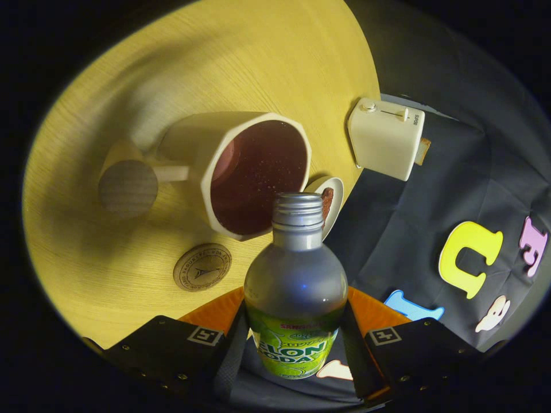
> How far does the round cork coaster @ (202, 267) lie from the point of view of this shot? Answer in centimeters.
23.0 centimeters
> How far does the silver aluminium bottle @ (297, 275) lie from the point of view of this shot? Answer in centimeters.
8.9 centimeters
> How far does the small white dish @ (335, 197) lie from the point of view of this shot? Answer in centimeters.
44.6 centimeters
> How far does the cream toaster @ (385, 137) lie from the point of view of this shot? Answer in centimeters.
31.0 centimeters
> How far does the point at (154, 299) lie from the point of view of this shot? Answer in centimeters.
18.2 centimeters
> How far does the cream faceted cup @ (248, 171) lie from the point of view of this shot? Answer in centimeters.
15.8 centimeters
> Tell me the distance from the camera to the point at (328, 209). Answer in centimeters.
42.7 centimeters
